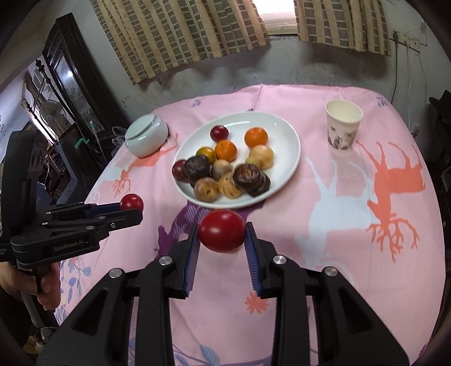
### Estimate, in the real 3D scene, the distance from the small red tomato at (x=221, y=231) to the white oval plate at (x=284, y=141). Measure in inches. Roughly is fine. Answer in a sentence.
It's about 11in.

### Which of the small red tomato at (x=221, y=231) and the white oval plate at (x=284, y=141) is the camera farther from? Answer in a sentence.
It would be the white oval plate.

